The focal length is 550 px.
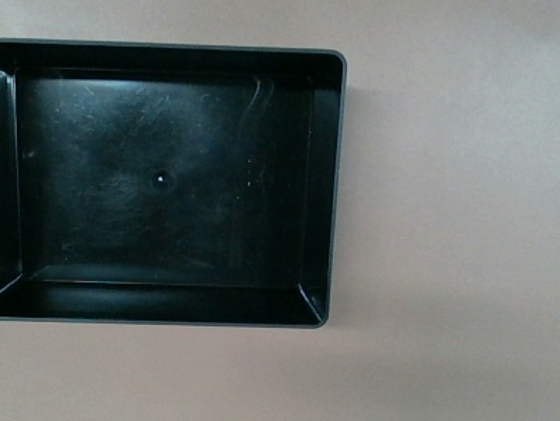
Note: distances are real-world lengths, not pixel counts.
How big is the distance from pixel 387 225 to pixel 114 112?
30.6cm

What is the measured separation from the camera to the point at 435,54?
22.70 inches

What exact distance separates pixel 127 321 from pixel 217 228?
14.8cm

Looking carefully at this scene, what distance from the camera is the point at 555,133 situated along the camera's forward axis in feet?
1.971

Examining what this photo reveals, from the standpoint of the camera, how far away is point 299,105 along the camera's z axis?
56.8cm

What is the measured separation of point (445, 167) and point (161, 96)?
30.2cm

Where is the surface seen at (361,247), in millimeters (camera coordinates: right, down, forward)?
(86, 41, 593)

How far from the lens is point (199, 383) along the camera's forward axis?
1.937 ft

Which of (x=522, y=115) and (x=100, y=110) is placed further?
(x=522, y=115)

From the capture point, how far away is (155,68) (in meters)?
0.538

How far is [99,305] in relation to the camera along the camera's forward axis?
1.631 ft

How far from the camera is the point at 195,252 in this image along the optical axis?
0.574 metres

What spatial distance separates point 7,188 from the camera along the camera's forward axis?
1.711ft

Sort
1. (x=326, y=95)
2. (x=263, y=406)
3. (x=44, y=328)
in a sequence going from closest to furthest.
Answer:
1. (x=326, y=95)
2. (x=44, y=328)
3. (x=263, y=406)

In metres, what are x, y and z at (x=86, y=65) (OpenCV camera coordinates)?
(-0.190, -0.142, 0.527)

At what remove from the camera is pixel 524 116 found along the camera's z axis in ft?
1.952

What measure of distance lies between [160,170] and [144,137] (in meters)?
0.036

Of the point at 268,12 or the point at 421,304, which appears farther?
the point at 421,304

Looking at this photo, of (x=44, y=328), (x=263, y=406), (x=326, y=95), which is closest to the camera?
(x=326, y=95)

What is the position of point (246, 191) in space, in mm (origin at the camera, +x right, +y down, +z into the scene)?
(-36, -19, 572)

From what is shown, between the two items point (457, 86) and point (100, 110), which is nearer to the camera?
point (100, 110)

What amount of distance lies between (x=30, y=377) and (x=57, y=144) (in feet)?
0.844

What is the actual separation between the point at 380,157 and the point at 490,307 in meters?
0.208
